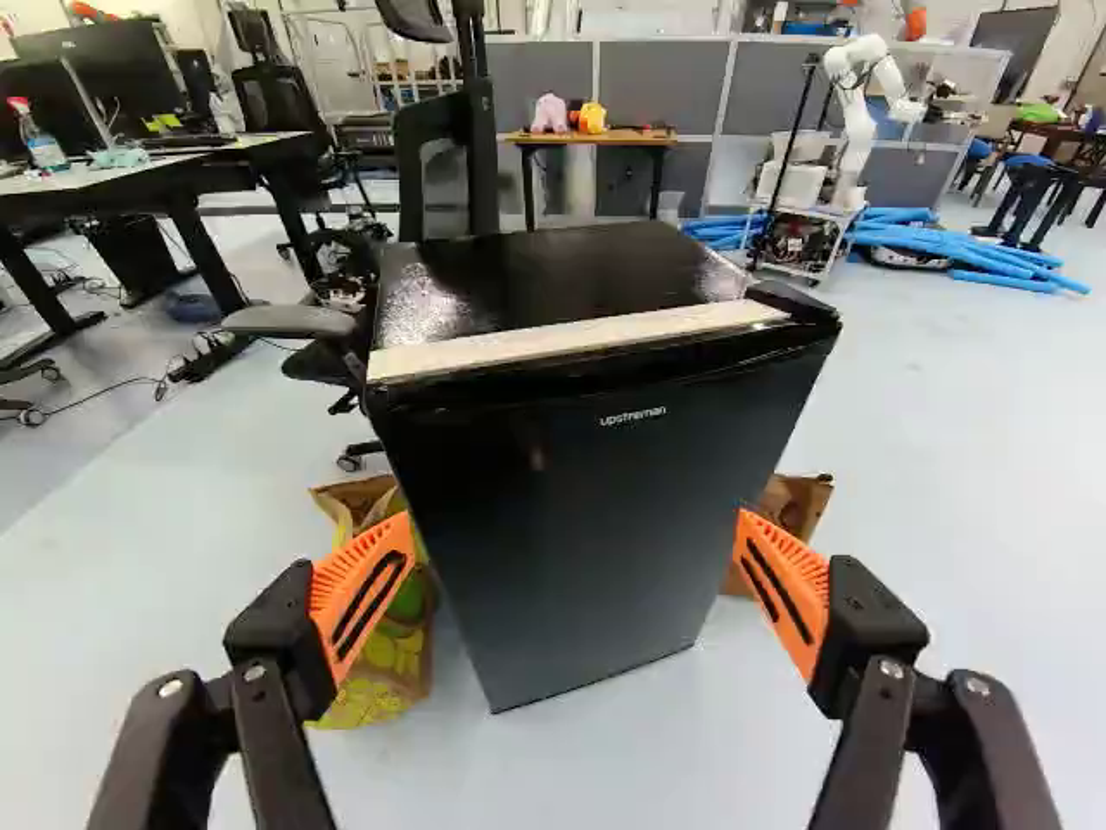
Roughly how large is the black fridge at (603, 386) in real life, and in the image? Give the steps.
Actual size ≈ 84.0 cm
Endpoints: (588, 227), (632, 666)
Apparent size = sqrt((632 - 588)^2 + (666 - 227)^2) = 441 px
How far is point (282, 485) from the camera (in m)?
1.32
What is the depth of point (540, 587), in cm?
56.9
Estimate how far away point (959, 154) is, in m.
2.67
